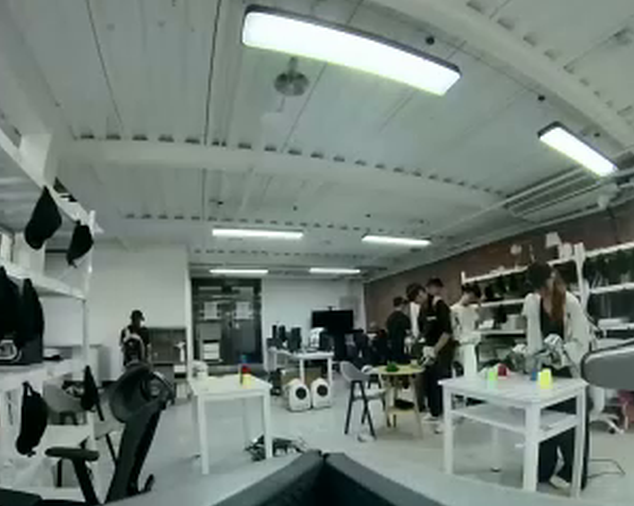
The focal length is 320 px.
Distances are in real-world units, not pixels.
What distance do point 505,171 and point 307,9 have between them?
2.880 metres

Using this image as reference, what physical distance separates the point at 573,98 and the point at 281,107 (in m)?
2.064

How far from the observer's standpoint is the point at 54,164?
2.028 meters

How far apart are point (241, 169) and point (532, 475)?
10.230 feet

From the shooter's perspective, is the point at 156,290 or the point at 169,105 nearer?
the point at 169,105

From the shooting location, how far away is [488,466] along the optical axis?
1.947 m

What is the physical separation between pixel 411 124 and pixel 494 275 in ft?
9.231

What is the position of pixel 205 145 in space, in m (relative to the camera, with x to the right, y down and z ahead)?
(-1.007, -0.995, 2.807)

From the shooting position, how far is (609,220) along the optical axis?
3.085m

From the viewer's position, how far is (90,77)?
5.972 ft

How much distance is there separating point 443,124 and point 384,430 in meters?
3.056

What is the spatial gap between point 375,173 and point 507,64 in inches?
68.73

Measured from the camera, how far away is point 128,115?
2286 mm

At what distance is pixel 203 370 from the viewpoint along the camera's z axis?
2.597 meters

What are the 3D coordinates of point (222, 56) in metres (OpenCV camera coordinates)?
(-0.591, -1.266, 1.874)

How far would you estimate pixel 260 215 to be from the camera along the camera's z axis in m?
4.577

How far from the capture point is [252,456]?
96.33 inches

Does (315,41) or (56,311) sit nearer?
(315,41)

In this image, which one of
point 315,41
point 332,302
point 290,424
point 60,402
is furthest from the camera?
point 332,302

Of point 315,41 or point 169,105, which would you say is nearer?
point 315,41

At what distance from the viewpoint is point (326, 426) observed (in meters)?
3.296

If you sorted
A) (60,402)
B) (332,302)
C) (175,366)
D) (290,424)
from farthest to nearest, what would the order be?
(332,302)
(175,366)
(290,424)
(60,402)

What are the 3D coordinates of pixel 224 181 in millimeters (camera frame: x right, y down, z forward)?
(-1031, -813, 3521)
